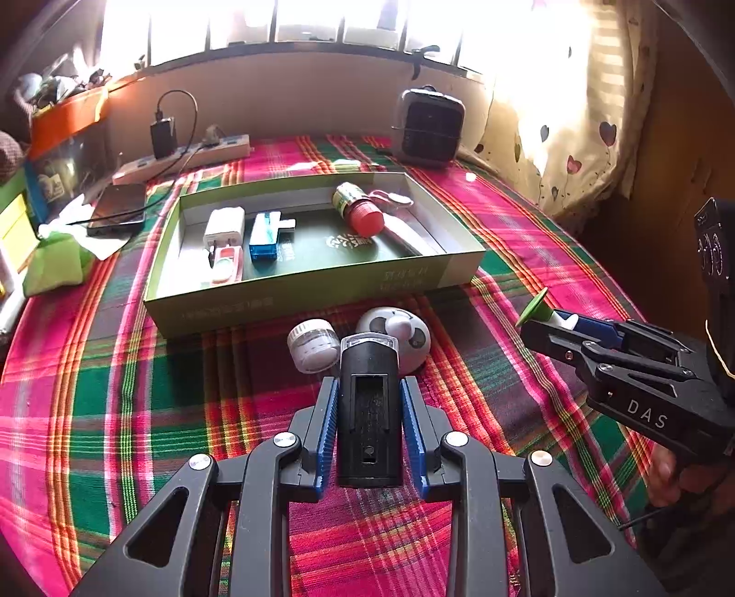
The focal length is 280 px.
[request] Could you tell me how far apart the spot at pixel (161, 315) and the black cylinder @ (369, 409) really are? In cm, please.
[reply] 13.2
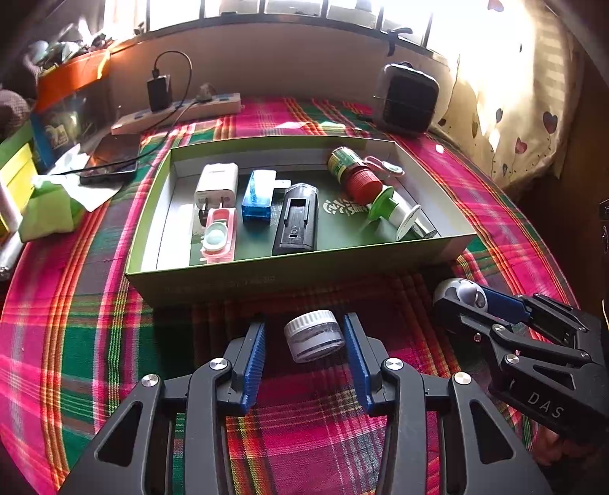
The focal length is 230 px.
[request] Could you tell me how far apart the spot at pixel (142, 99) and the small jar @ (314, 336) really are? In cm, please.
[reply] 64.2
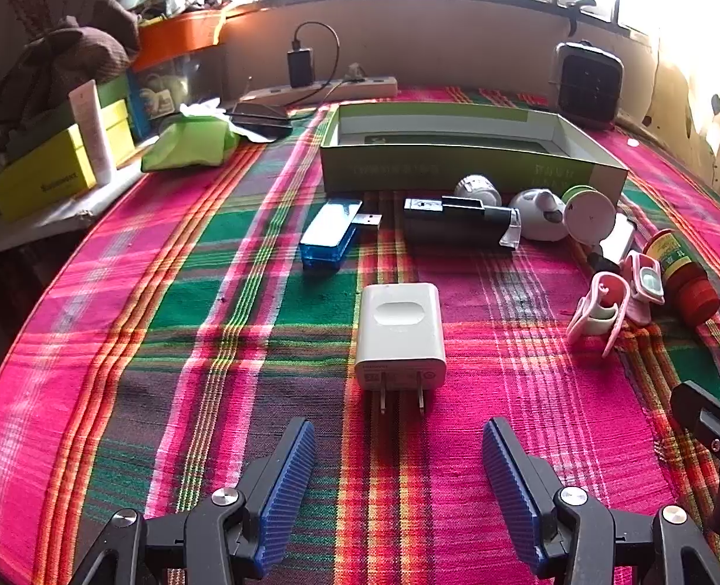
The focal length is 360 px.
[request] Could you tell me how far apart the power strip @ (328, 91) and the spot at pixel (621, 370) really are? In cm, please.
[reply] 54.9
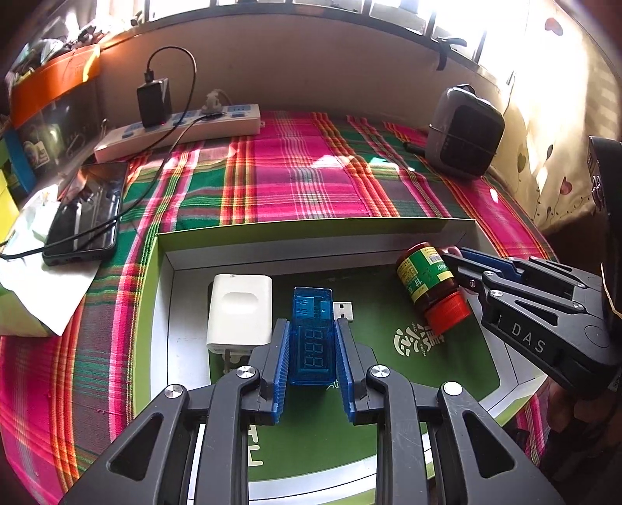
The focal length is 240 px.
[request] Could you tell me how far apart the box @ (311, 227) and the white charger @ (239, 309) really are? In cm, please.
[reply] 6.3
